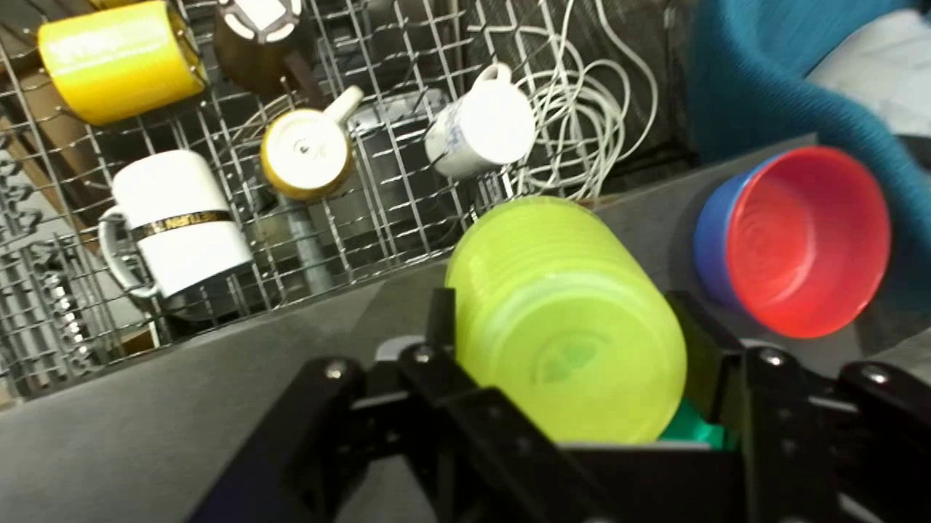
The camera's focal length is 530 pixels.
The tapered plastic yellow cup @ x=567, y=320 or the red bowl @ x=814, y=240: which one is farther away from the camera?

The red bowl, I'd say.

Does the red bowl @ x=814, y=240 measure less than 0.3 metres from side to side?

yes

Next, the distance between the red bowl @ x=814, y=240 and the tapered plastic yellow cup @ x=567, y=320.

My estimate is 33.5 centimetres.

